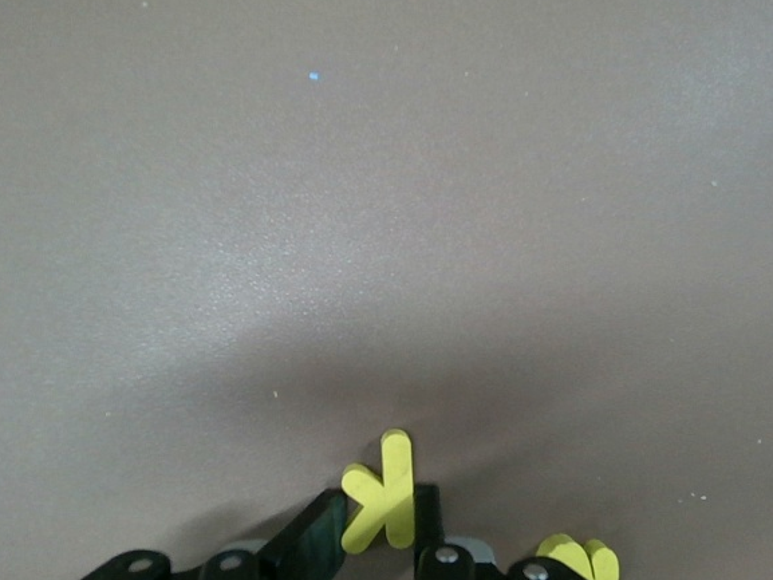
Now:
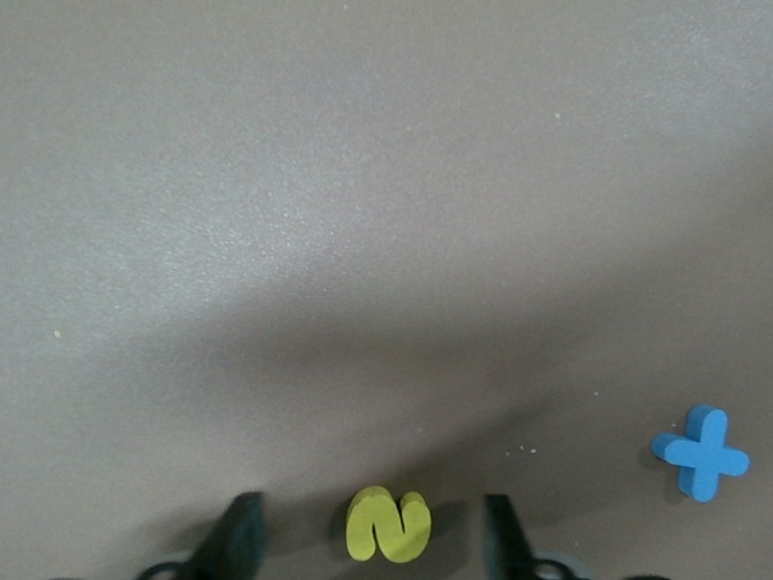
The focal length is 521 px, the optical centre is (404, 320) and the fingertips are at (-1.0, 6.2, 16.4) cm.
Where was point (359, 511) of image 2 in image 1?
[555, 556]
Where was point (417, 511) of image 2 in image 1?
[606, 558]
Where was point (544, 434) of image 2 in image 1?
[712, 481]
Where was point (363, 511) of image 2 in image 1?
[558, 556]
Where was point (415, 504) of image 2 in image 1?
[604, 551]
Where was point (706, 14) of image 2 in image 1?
out of view
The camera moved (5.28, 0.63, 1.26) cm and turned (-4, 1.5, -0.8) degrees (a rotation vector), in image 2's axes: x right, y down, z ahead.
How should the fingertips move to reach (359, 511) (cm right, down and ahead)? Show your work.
Same point in image 1: (555, 556)
Lens distortion: small
With the camera's turn undone = (555, 556) rotated by (4, -1.5, 0.8) degrees = (533, 514)
Parallax in x = 533 - 359 = 174 px
Pixels from centre = 533 - 404 = 129 px
Depth = (focal length × move right - pixels from centre × move ahead) / parallax = (521 × 5.28 - 129 × 1.26) / 174 = (2750.88 - 162.54) / 174 = 2588.34 / 174 = 14.9 cm
Right of the camera = (x - centre x) × depth / focal length = (359 - 404) × 14.9 / 521 = -1.3 cm
Down from the camera = (y - centre y) × depth / focal length = (511 - 320) × 14.9 / 521 = 5.5 cm
From the fingertips = (right, down, depth) - fingertips = (-1.3, 5.5, 14.9) - (-1.0, 6.2, 16.4) = (-0.3, -0.7, -1.5) cm
Between the fingers? yes
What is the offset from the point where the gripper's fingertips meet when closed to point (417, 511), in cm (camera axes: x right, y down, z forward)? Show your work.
Same point in image 1: (606, 558)
Lens distortion: small
With the camera's turn undone = (606, 558) rotated by (4, -1.5, 0.8) degrees = (582, 516)
Parallax in x = 582 - 417 = 165 px
Pixels from centre = 582 - 404 = 178 px
Depth = (focal length × move right - pixels from centre × move ahead) / parallax = (521 × 5.28 - 178 × 1.26) / 165 = (2750.88 - 224.28) / 165 = 2526.6 / 165 = 15.3 cm
Right of the camera = (x - centre x) × depth / focal length = (417 - 404) × 15.3 / 521 = 0.4 cm
Down from the camera = (y - centre y) × depth / focal length = (511 - 320) × 15.3 / 521 = 5.6 cm
From the fingertips = (right, down, depth) - fingertips = (0.4, 5.6, 15.3) - (-1.0, 6.2, 16.4) = (1.4, -0.6, -1.1) cm
Between the fingers? yes
